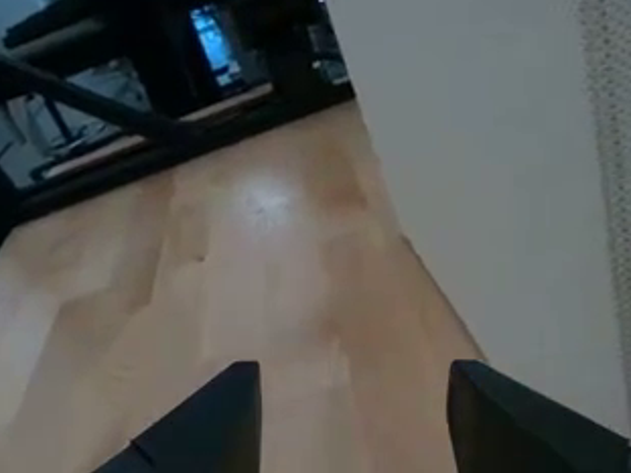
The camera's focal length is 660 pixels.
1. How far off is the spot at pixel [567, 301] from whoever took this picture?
Close to 166 mm.
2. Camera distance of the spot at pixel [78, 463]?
It's about 349 mm away.
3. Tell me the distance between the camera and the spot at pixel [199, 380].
About 380 mm from the camera.
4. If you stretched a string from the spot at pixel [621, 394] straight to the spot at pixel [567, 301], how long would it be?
Approximately 26 mm.
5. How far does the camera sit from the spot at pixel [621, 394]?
That's 150 mm.
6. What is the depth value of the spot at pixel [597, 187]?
The spot at pixel [597, 187] sits about 127 mm away.
